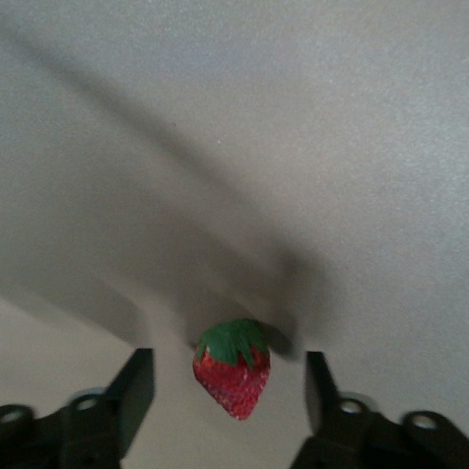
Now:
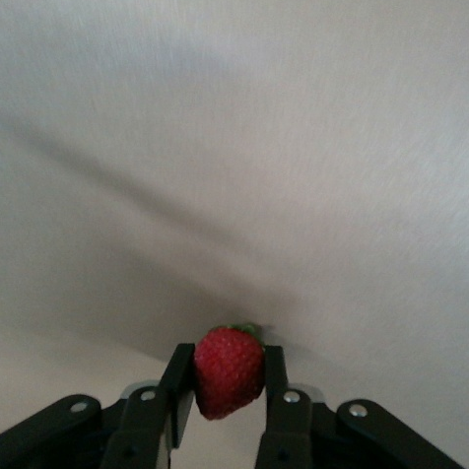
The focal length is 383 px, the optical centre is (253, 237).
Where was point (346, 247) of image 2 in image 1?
[405, 299]
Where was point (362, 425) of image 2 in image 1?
on the gripper
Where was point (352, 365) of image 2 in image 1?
[384, 403]
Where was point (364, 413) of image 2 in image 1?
on the gripper
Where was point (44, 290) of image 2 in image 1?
[94, 290]
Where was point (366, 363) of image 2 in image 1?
[398, 403]
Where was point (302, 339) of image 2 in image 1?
[342, 374]
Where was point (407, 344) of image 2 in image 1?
[442, 393]
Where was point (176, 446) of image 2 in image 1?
on the gripper
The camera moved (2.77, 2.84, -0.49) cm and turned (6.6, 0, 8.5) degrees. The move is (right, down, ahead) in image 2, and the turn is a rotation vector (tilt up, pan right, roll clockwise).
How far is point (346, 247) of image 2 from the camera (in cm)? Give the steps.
Same point in image 1: (405, 299)
Lens distortion: small
Corrected for the turn = (405, 299) rotated by (-6.6, 0, -8.5) degrees = (419, 321)
Disparity in y = 321 - 247 = 74 px
Pixels from centre = 321 - 237 = 84 px
Depth = (focal length * move down - pixels from centre * move ahead) / disparity = (383 * 2.84 - 84 * (-0.49)) / 74 = (1087.72 - (-41.16)) / 74 = 1128.88 / 74 = 15.3 cm
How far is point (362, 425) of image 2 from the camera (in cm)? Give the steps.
Same point in image 1: it moves with the camera, so can't triangulate
Estimated depth ~ 10.3 cm
